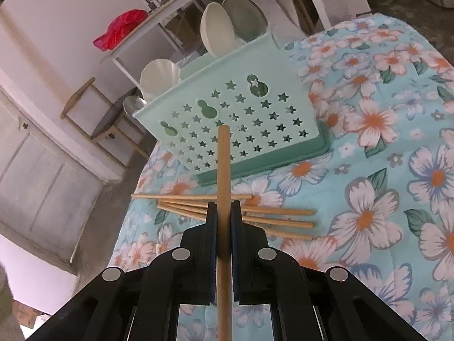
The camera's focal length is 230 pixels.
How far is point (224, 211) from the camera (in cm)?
10.9
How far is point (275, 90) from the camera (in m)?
0.199
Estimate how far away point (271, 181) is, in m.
0.248
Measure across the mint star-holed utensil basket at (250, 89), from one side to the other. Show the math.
Actual size ≈ 15.4 cm
Edge pixels: (197, 58), (254, 172)
Size in pixels = √((254 − 197)² + (172 − 58)²) = 127 px
